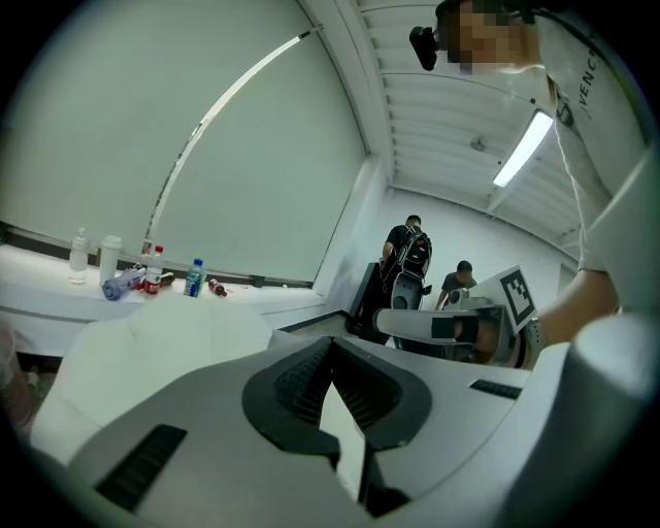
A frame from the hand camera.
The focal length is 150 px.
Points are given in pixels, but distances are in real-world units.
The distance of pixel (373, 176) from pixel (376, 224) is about 1.09 m.
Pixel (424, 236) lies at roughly 1.60 m from the camera.
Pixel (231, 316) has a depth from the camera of 0.48 m.
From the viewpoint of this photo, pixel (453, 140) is 1.54 m away.
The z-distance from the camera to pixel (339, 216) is 2.13 m.
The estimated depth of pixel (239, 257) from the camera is 1.02 m.
